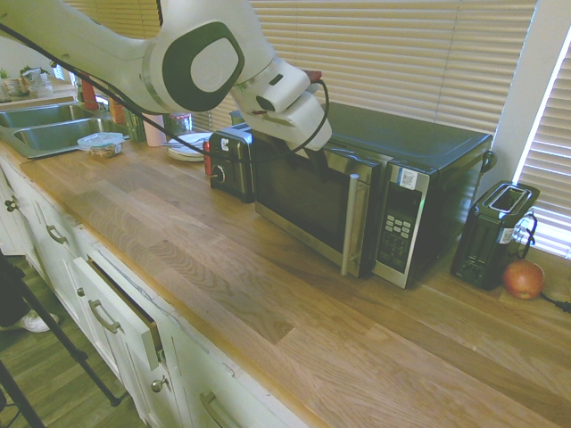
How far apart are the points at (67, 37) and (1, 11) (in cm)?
9.7
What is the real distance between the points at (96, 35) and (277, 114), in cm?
23.7
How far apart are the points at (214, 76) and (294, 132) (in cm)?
14.9
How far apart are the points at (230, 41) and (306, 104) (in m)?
0.123
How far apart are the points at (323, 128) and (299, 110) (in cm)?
4.6
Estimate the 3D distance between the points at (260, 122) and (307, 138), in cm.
12.5
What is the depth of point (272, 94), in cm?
45.7
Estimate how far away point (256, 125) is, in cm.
60.7
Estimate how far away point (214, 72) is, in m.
0.404
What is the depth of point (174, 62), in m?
0.380
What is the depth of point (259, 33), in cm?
45.2
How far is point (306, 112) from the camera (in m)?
0.469
